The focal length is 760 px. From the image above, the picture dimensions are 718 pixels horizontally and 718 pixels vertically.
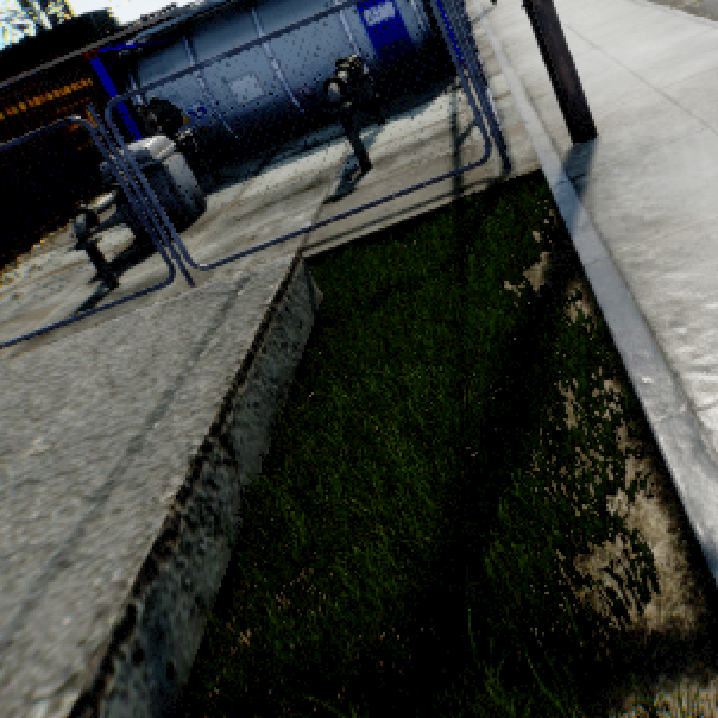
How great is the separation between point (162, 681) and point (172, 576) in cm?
42

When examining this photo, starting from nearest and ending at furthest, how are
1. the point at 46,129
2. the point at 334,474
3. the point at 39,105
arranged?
the point at 334,474, the point at 46,129, the point at 39,105

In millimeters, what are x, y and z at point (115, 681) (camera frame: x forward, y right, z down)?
(3255, -876, 1162)

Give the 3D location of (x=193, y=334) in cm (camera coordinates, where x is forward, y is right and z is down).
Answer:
(586, -118, -23)

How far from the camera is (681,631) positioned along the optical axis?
2850mm

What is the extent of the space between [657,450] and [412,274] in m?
3.13

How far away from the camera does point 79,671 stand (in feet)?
10.4

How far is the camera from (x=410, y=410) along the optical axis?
15.6 feet

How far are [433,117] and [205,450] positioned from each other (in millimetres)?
8546

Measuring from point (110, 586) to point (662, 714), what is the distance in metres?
2.23

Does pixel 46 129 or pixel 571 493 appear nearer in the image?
pixel 571 493

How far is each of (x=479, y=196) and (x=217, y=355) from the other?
3.48 meters

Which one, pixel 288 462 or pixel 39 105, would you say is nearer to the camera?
pixel 288 462

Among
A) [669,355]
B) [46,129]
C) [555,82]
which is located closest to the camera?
[669,355]

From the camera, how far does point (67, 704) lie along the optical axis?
3.05 meters

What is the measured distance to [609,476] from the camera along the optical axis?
3.65 meters

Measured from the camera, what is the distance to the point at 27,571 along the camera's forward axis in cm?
399

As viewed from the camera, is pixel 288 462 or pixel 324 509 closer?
pixel 324 509

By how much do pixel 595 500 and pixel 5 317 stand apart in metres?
10.1

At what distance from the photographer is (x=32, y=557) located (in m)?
4.08

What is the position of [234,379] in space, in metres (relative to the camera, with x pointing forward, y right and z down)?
(4.84, -0.72, 0.08)

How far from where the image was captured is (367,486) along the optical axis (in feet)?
13.9

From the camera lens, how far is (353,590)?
139 inches
